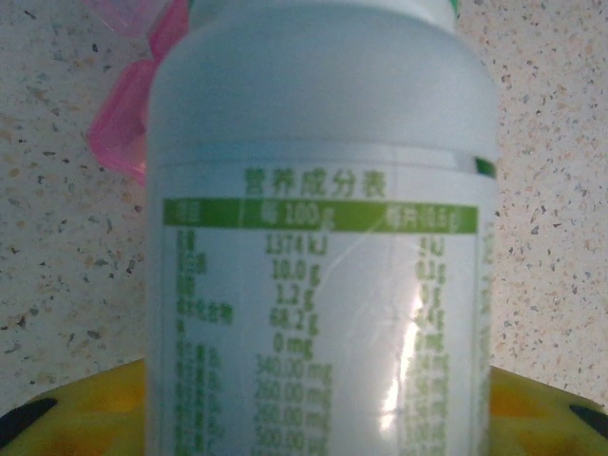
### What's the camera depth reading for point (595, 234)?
16.2 cm

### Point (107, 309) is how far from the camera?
10.9 cm

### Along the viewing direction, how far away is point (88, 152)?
10.7 cm

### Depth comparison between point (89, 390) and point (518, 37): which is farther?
point (518, 37)

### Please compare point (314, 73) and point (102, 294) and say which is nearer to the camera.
point (314, 73)

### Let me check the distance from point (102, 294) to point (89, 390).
4.9 cm

